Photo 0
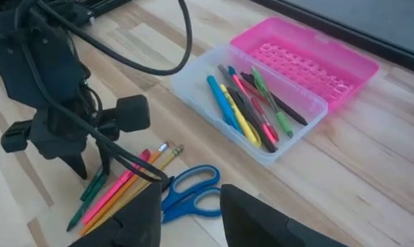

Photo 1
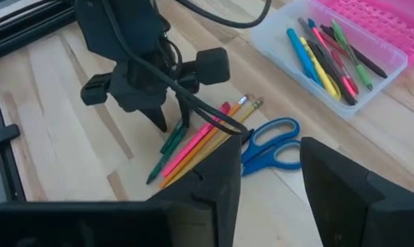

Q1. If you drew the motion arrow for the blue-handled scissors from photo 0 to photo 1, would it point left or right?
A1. Right.

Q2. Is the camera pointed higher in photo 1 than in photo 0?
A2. No.

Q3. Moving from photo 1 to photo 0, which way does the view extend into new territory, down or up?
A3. Up.

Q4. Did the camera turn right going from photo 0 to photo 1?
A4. No.

